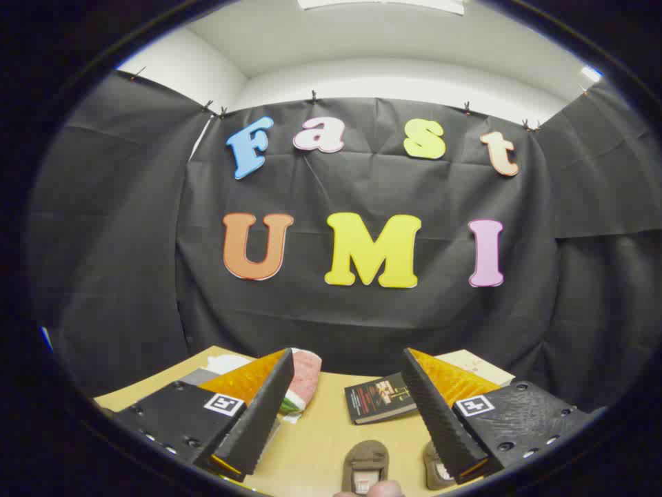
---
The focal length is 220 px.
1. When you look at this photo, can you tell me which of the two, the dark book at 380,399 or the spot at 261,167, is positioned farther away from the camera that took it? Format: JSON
{"value": "spot at 261,167"}
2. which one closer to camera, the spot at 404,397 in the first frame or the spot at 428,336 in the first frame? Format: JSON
{"value": "spot at 404,397 in the first frame"}
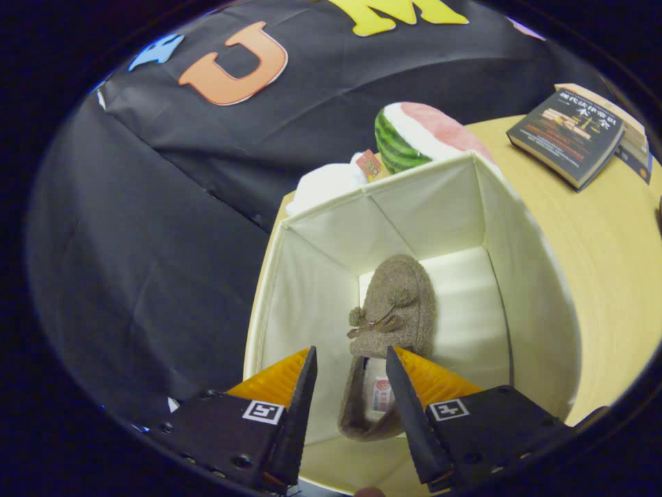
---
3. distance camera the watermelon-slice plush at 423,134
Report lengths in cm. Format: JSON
{"value_cm": 22.8}
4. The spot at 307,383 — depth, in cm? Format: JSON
{"value_cm": 9.5}
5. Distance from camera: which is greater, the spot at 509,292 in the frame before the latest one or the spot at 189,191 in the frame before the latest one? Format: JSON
{"value": "spot at 189,191 in the frame before the latest one"}
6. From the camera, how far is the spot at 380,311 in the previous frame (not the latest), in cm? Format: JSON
{"value_cm": 78.8}
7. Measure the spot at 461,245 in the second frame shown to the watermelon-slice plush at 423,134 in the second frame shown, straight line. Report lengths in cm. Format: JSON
{"value_cm": 16.5}
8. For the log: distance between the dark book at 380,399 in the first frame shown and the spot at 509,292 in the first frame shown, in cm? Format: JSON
{"value_cm": 70.9}
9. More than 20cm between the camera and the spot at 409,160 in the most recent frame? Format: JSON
{"value": true}
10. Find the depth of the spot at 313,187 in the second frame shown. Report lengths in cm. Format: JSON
{"value_cm": 33.1}
